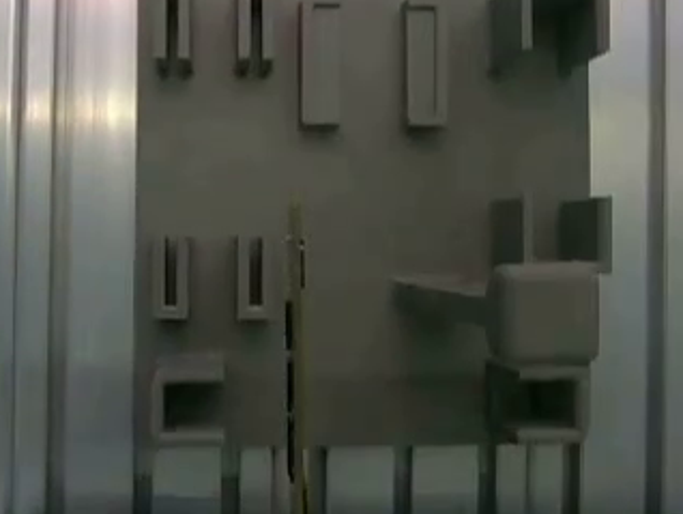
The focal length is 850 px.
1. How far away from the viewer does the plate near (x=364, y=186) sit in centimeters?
The plate near (x=364, y=186) sits 38.7 cm from the camera.
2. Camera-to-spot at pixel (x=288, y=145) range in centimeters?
The distance between the lens and the spot at pixel (x=288, y=145) is 38.2 cm.
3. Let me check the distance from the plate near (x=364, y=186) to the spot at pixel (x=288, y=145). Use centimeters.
The plate near (x=364, y=186) and the spot at pixel (x=288, y=145) are 3.8 cm apart.
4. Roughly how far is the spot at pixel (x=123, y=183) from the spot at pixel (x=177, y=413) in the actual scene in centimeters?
The straight-line distance between the spot at pixel (x=123, y=183) and the spot at pixel (x=177, y=413) is 10.6 cm.
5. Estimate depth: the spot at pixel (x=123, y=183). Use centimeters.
Along the camera's viewing axis, the spot at pixel (x=123, y=183) is 37.8 cm out.
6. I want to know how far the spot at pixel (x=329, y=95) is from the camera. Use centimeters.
From the viewpoint of this photo, the spot at pixel (x=329, y=95) is 37.6 cm away.
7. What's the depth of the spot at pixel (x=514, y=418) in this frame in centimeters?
Looking through the camera, the spot at pixel (x=514, y=418) is about 37.9 cm away.
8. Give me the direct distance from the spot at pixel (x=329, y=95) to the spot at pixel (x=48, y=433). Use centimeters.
Measured in 3D, the distance from the spot at pixel (x=329, y=95) to the spot at pixel (x=48, y=433) is 19.7 cm.
